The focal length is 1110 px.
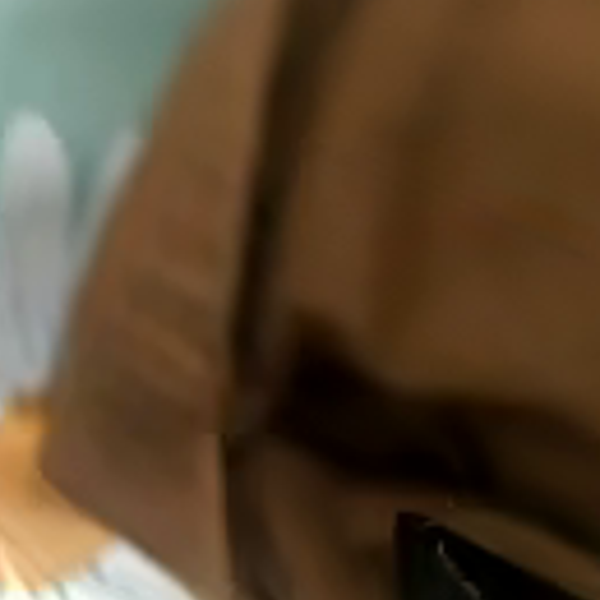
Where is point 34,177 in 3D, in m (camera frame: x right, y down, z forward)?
(-0.041, -0.019, 0.169)

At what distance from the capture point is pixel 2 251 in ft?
0.554

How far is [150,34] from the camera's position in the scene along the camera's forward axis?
0.177 metres

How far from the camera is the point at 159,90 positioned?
0.592 ft

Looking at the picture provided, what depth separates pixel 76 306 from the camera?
0.180 m

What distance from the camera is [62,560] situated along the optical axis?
19.1 centimetres

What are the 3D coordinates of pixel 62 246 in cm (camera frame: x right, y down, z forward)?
(-3.8, -0.9, 17.5)

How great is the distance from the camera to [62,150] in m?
0.171

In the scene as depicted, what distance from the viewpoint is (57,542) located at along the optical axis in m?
0.190

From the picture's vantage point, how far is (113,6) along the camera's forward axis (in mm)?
171

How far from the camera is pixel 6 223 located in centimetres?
16.8

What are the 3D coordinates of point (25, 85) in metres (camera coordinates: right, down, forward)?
(-0.041, -0.032, 0.165)
